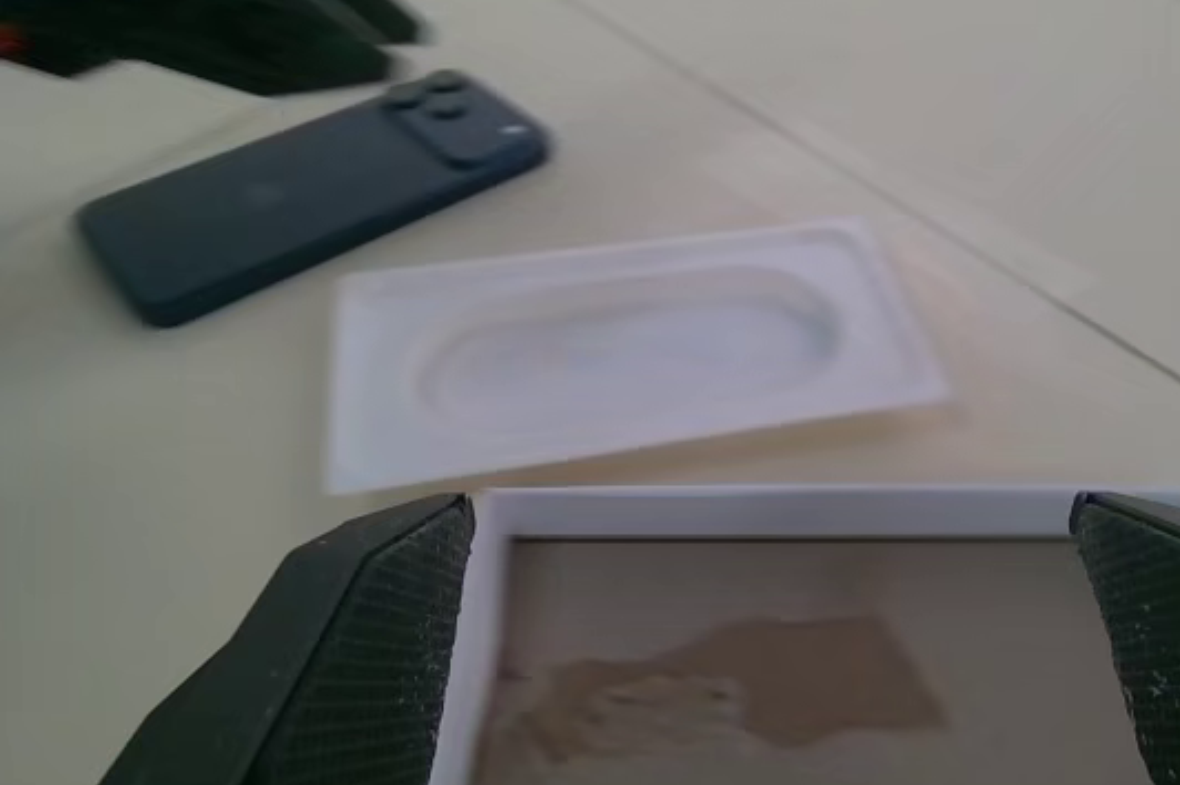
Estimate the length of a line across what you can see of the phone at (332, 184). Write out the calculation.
True size: about 16.2 cm
Edges: (105, 275), (519, 110)
Size in the image = sqrt((519 - 105)^2 + (275 - 110)^2) = 446 px
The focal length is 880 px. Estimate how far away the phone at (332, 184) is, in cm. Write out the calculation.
Distance from the camera = focal length * true size / size in the image = 880 * 16.2 / 446 = 32.0 cm
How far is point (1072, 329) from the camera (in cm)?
28.4
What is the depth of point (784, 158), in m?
0.35
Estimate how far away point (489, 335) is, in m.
0.28
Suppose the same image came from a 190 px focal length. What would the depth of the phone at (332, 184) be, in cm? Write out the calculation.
Distance from the camera = focal length * true size / size in the image = 190 * 16.2 / 446 = 6.9 cm
